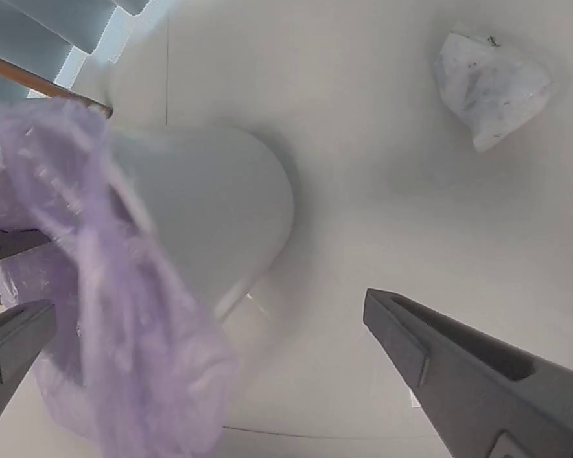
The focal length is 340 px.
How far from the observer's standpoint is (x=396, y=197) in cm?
36.6

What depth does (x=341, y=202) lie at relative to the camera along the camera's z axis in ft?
1.281

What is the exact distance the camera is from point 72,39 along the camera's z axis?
1.854 ft

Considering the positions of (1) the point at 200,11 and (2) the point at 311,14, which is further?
(1) the point at 200,11

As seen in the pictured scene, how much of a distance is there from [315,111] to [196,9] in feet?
1.172

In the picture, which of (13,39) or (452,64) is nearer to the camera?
(452,64)

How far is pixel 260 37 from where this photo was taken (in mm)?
463

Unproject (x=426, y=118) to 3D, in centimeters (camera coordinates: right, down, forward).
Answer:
(16.1, -11.5, 35.7)

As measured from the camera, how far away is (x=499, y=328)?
31.2 centimetres

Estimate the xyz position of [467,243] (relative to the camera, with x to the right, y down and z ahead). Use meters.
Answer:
(0.183, 0.020, 0.333)

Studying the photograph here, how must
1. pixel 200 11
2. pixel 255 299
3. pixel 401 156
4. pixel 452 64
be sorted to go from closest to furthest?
pixel 452 64, pixel 401 156, pixel 255 299, pixel 200 11

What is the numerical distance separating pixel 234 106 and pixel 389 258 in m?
0.299

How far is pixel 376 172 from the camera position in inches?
14.83

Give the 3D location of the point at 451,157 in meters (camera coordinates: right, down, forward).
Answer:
(0.178, -0.068, 0.345)

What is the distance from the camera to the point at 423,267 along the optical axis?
0.349 metres

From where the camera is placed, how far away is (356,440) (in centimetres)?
35.1

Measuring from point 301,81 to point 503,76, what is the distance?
0.251m

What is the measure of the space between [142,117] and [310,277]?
414 millimetres

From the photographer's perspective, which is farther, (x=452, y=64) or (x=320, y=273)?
(x=320, y=273)

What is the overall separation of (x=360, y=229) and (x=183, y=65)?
41.3 centimetres

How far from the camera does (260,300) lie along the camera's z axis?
417 mm

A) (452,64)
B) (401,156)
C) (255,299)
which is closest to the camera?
(452,64)

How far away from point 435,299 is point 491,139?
0.533 feet
